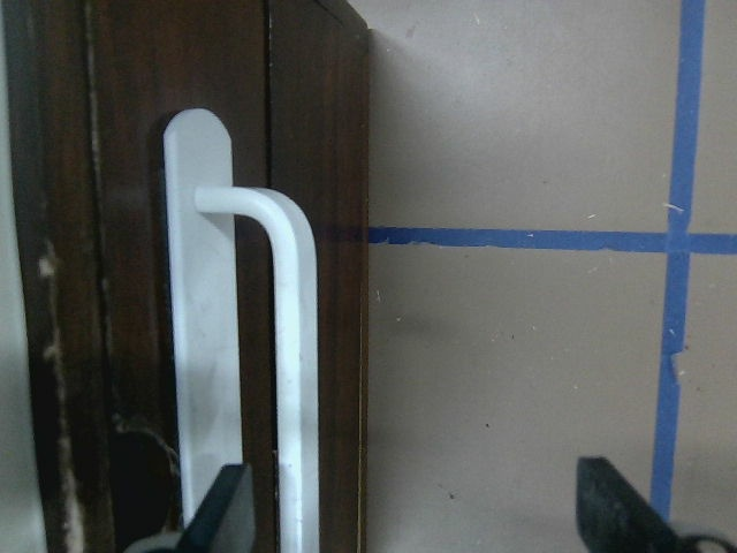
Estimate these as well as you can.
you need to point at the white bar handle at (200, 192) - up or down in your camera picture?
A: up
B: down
A
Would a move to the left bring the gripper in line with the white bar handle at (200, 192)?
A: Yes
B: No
A
